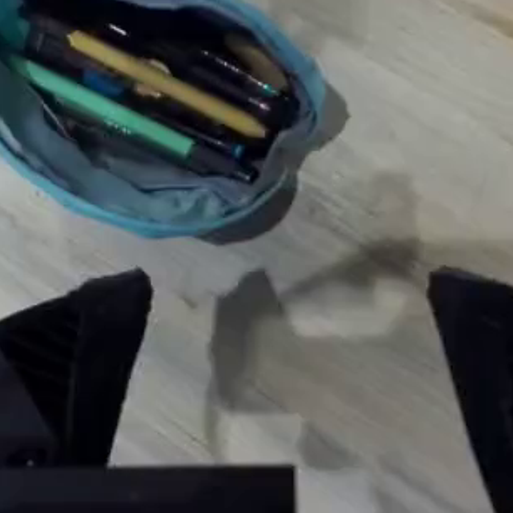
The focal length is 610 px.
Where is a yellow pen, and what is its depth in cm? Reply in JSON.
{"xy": [161, 86], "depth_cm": 31.2}
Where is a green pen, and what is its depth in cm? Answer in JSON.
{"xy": [104, 113], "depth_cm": 31.2}
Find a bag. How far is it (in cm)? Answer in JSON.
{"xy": [136, 202], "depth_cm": 27.5}
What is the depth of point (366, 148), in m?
0.330
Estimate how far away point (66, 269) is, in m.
0.354
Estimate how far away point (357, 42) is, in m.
0.331
